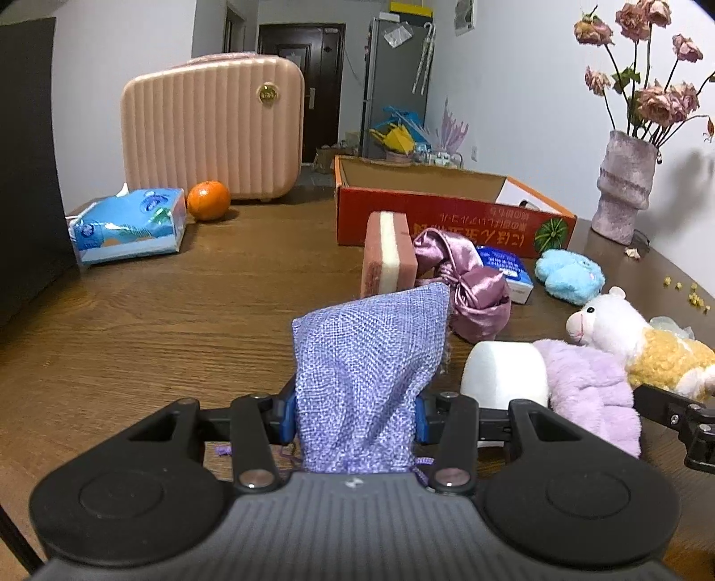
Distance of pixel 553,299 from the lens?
32.3 cm.
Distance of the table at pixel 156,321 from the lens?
24.8 cm.
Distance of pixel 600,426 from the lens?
12.3 cm.
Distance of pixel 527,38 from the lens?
103.6 cm.
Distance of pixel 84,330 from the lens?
22.4 cm.
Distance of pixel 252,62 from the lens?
38.0 cm.
